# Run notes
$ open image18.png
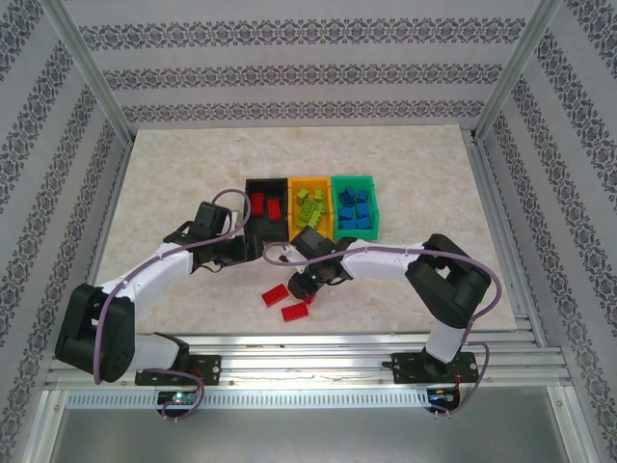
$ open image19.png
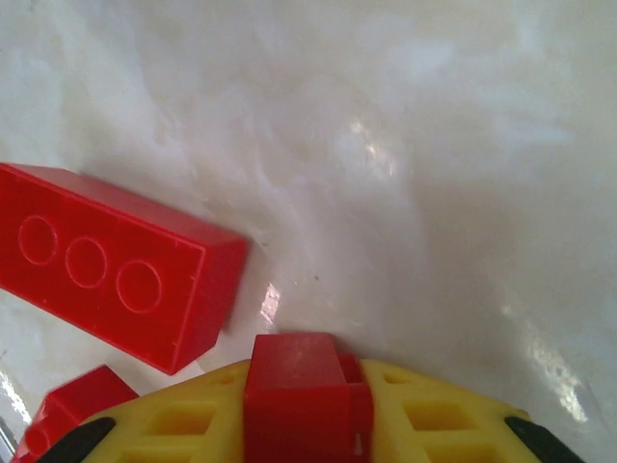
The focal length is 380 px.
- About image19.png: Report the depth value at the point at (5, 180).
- 9.7 centimeters
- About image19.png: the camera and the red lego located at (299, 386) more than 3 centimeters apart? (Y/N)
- Y
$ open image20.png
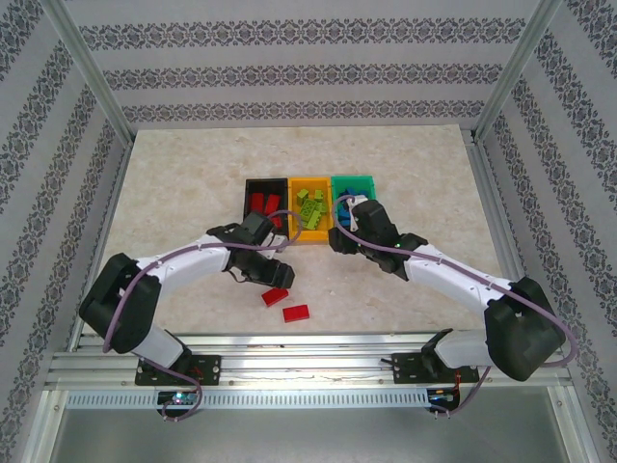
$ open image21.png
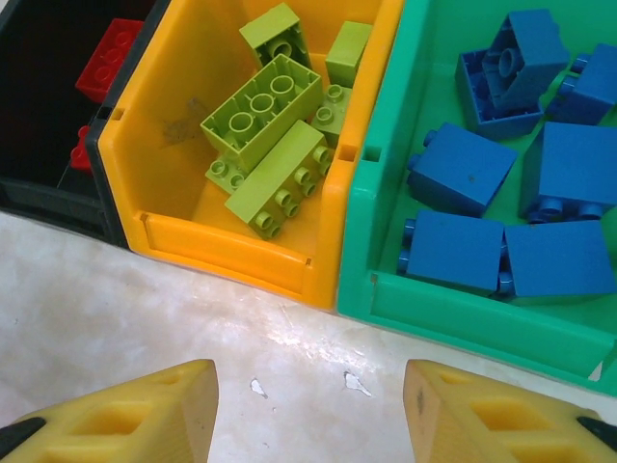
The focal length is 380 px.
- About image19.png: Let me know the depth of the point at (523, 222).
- 8.4 centimeters
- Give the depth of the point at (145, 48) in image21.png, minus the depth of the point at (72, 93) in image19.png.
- 7.6 centimeters
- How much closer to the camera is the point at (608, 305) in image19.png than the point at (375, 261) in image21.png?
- 9.3 centimeters
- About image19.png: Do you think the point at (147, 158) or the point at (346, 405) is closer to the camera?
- the point at (346, 405)
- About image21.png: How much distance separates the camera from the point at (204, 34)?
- 21.3 centimeters
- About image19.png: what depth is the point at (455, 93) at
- 8.6 centimeters
